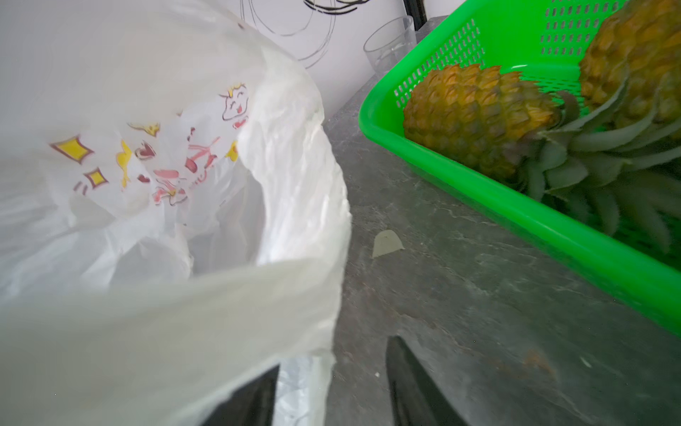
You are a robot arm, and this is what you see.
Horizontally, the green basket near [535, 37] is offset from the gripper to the right.
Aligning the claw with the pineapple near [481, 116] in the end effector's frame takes 5 in right and 3 in up.
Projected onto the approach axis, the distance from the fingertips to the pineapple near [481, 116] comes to 6 in.
